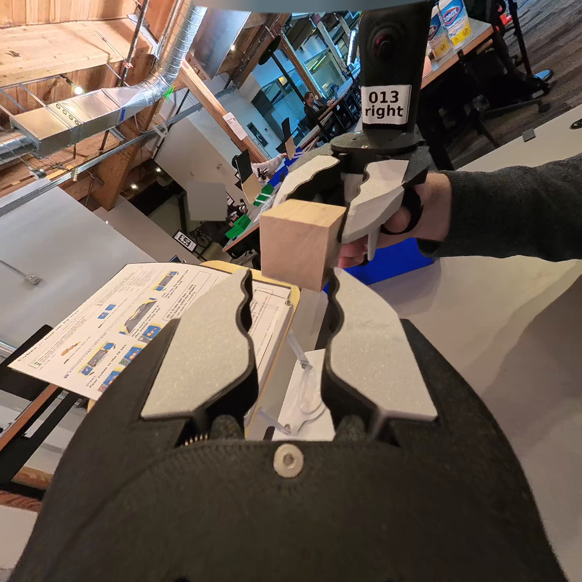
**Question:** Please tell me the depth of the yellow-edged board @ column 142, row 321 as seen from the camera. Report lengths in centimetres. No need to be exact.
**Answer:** 43

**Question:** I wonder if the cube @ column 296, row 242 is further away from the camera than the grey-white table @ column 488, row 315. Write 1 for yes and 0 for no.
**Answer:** 0

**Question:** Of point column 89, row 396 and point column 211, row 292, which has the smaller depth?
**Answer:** point column 211, row 292

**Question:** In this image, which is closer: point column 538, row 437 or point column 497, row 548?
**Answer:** point column 497, row 548

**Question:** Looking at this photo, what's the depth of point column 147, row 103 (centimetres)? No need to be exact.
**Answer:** 349

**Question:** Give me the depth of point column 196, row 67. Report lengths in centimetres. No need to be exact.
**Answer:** 432

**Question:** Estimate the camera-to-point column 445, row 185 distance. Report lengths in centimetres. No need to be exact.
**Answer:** 25

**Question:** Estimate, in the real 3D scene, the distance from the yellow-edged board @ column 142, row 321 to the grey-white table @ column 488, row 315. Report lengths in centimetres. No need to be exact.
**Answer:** 57

